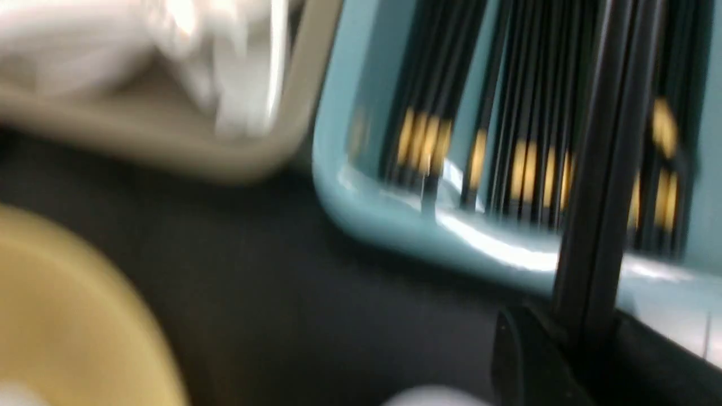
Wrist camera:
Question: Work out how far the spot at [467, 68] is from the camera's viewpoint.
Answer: I'd estimate 31.2 cm.

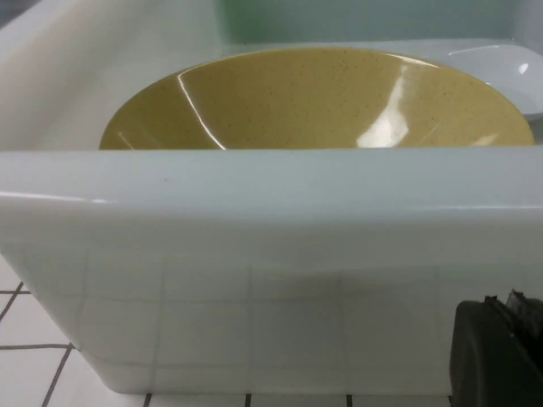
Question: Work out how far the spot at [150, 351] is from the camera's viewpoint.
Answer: I'd estimate 22.0 cm.

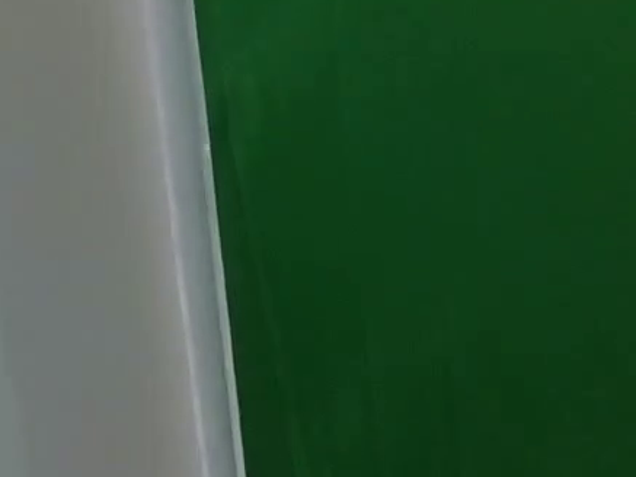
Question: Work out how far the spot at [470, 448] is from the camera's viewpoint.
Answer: I'd estimate 79.6 cm.

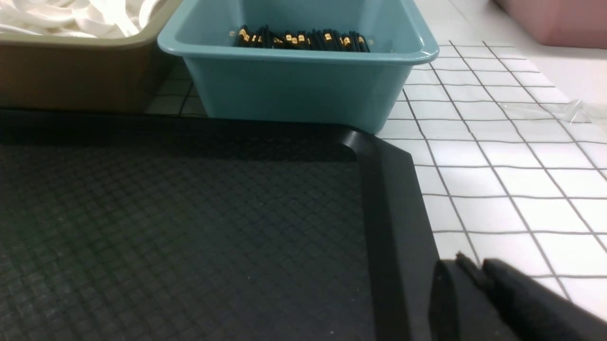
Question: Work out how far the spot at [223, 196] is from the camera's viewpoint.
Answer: I'd estimate 34.0 cm.

